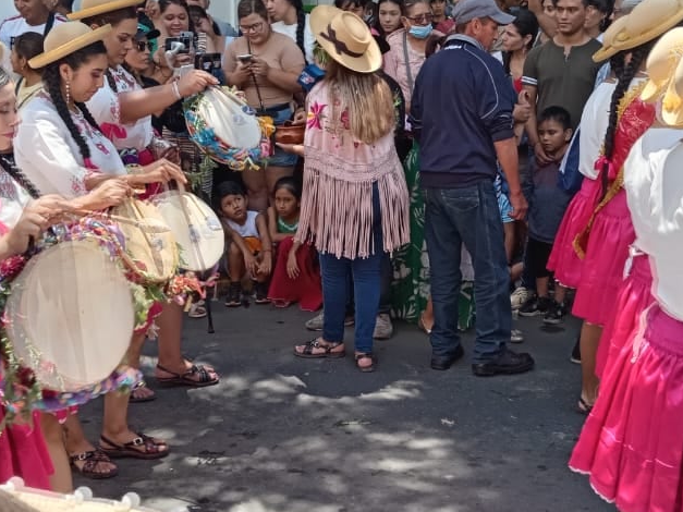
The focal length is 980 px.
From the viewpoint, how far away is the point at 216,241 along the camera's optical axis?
3.88 metres

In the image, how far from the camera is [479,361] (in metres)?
5.36

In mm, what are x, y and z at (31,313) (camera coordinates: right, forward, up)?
(-881, 2826, -161)

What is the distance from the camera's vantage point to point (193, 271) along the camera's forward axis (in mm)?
3732

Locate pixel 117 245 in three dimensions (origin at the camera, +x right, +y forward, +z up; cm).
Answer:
(-68, 301, 3)

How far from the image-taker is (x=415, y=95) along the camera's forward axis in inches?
211

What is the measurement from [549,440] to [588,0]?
276 cm

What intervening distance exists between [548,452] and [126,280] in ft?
7.54

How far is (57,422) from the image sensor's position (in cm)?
342

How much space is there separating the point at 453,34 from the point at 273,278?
210 cm

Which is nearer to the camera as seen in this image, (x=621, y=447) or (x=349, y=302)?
(x=621, y=447)

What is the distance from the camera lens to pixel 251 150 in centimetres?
475

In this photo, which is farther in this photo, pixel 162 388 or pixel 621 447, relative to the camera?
pixel 162 388

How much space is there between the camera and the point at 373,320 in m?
5.52

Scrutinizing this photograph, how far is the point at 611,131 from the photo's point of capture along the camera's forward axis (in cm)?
434

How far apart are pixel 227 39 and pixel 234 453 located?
4151mm

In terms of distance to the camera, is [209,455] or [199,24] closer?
[209,455]

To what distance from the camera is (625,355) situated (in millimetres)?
2992

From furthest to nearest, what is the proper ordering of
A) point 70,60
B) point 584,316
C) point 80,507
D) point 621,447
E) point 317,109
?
point 317,109, point 584,316, point 70,60, point 621,447, point 80,507

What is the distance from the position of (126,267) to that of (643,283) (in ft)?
6.17

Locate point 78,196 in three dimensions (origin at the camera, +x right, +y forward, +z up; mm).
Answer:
(-945, 3567, 215)

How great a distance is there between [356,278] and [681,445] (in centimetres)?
293

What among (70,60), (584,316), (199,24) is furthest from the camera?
(199,24)
